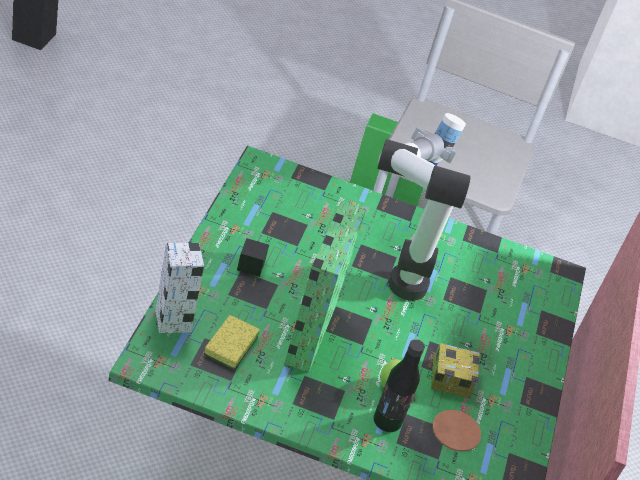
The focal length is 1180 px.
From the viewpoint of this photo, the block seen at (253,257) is 8.5 feet away.
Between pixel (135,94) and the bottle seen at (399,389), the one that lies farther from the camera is pixel (135,94).
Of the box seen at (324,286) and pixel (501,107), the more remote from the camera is pixel (501,107).
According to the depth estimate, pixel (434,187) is 7.7 feet from the camera.
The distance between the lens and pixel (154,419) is 11.0 feet.
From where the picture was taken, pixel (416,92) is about 15.7 feet away.
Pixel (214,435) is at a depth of 11.0 feet.
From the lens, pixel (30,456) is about 10.4 feet away.
